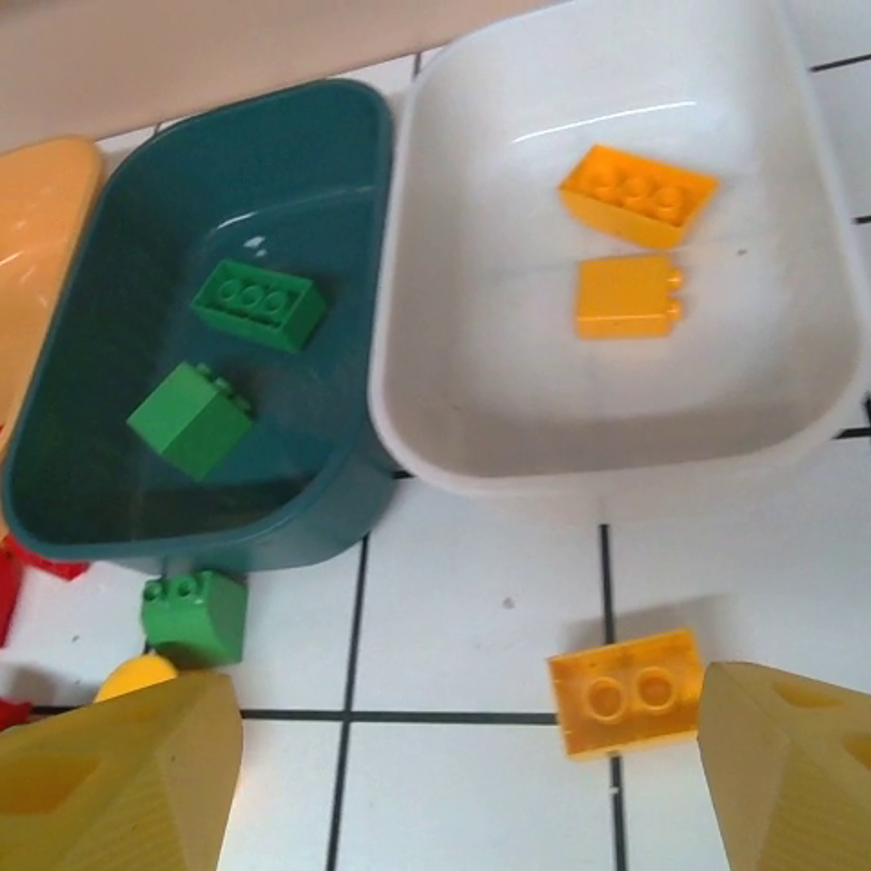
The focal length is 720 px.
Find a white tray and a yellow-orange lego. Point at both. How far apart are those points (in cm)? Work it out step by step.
White tray: pixel (824, 381), depth ~ 22.8 cm
Yellow-orange lego: pixel (625, 694), depth ~ 22.6 cm
Gap across the image ~ 11.8 cm
Depth gap = 22.8 - 22.6 = 0.2 cm
Total distance = sqrt(gap across the image**2 + depth gap**2) = sqrt(11.8**2 + 0.2**2) = 11.8 cm
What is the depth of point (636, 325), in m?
0.30
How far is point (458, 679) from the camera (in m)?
0.27
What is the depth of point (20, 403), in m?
0.31
